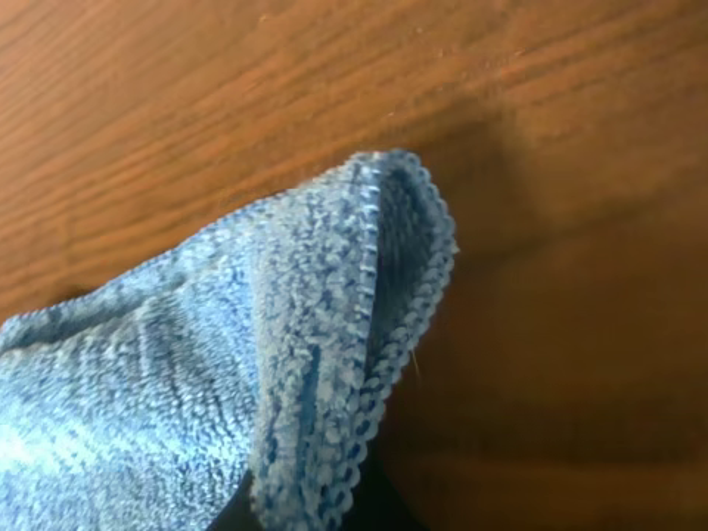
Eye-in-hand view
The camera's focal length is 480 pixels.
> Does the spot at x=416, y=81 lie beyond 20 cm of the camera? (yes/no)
No
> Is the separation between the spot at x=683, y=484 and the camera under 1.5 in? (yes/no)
No
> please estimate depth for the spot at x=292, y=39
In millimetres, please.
126 mm.
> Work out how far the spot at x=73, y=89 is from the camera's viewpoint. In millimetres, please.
Somewhere near 171 mm.
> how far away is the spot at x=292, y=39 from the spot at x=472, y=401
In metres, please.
Roughly 0.100 m in a straight line.
